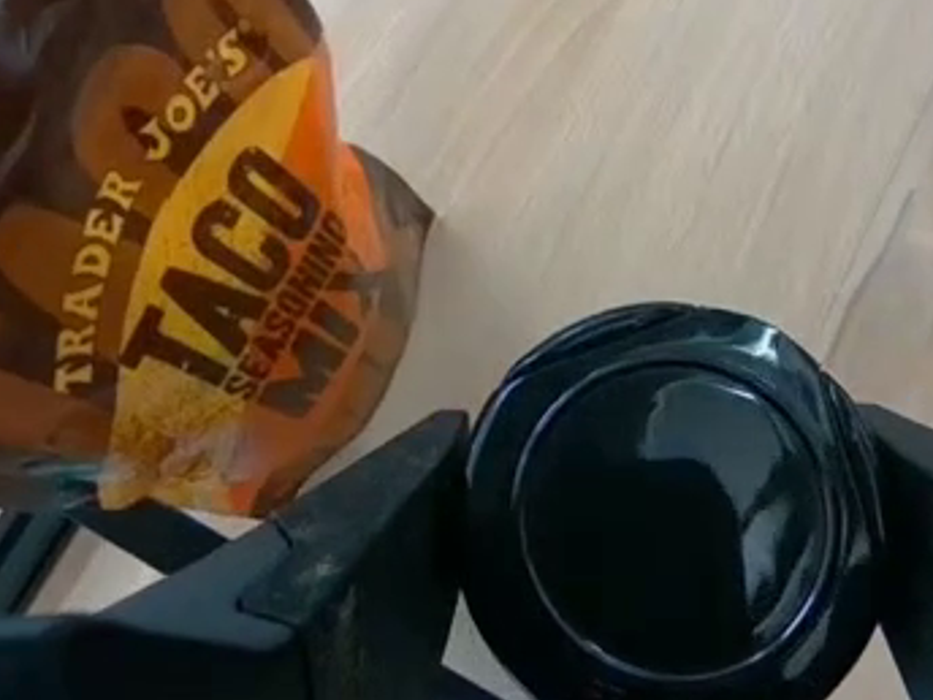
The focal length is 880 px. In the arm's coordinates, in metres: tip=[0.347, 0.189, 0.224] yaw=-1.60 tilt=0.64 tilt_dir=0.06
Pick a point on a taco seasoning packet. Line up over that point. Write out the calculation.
Taco seasoning packet: at (166, 256)
Spot straight below the gripper: (646, 442)
Gap right in the picture ≈ -0.062 m
Gap up in the picture ≈ 0.023 m
Picture right, in the arm's axes = (cos(yaw), sin(yaw)) = (cos(-1.60), sin(-1.60)) = (-0.029, -1.000)
Picture up, in the arm's axes = (-sin(yaw), cos(yaw)) = (1.000, -0.029)
Move = gap right * picture right + gap up * picture up = -0.062 * (-0.029, -1.000) + 0.023 * (1.000, -0.029) = (0.025, 0.061) m
New position = tip + move = (0.347, 0.189) + (0.025, 0.061) = (0.372, 0.250) m
Distance to move = sqrt(0.025^2 + 0.061^2) = 0.066 m
Already lined up (within 0.02 m)? 0.066 >= 0.02, so no
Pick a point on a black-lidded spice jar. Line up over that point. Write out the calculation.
Black-lidded spice jar: at (673, 525)
Spot straight below the gripper: (646, 442)
Gap right in the picture ≈ 0.002 m
Gap up in the picture ≈ -0.010 m
Picture right, in the arm's axes = (cos(yaw), sin(yaw)) = (cos(-1.60), sin(-1.60)) = (-0.029, -1.000)
Picture up, in the arm's axes = (-sin(yaw), cos(yaw)) = (1.000, -0.029)
Move = gap right * picture right + gap up * picture up = 0.002 * (-0.029, -1.000) + (-0.010) * (1.000, -0.029) = (-0.010, -0.002) m
New position = tip + move = (0.347, 0.189) + (-0.010, -0.002) = (0.337, 0.187) m
Distance to move = sqrt((-0.010)^2 + (-0.002)^2) = 0.010 m
Already lined up (within 0.02 m)? 0.010 < 0.02, so yes
